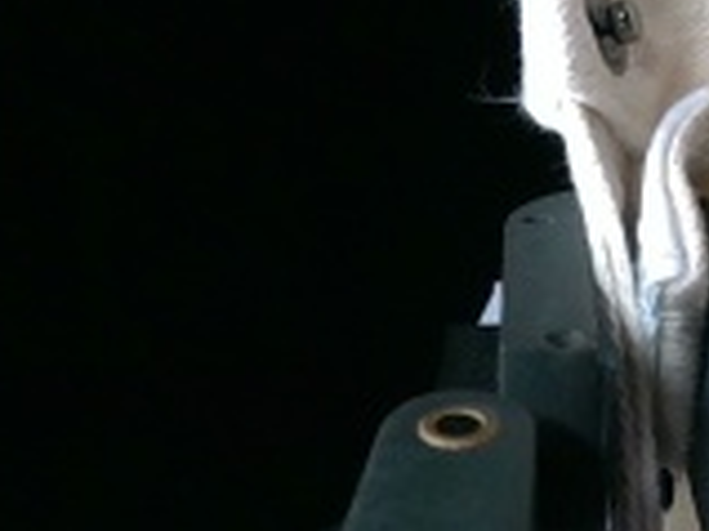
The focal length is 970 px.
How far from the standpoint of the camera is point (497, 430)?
7.4 cm

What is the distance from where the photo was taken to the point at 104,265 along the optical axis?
1173mm

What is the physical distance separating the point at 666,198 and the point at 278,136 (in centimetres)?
110.5

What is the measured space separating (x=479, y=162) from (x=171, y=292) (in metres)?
0.409

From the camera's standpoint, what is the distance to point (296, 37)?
1151mm

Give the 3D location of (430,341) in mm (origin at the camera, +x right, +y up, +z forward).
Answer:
(106, -101, 1314)

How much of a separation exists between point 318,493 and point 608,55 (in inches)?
49.95

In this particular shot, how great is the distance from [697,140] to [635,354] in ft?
0.098

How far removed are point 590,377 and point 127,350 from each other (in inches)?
45.93

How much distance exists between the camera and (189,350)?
123.0cm

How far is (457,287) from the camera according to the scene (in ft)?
4.270

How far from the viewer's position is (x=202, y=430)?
1267 millimetres

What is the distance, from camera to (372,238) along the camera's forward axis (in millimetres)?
1249

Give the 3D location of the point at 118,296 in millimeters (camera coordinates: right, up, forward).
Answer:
(-262, -34, 1188)

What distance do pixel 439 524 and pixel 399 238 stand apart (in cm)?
119.7

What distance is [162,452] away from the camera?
4.138ft

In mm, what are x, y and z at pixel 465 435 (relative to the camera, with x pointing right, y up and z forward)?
(9, -13, 74)

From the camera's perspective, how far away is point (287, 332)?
4.123 feet
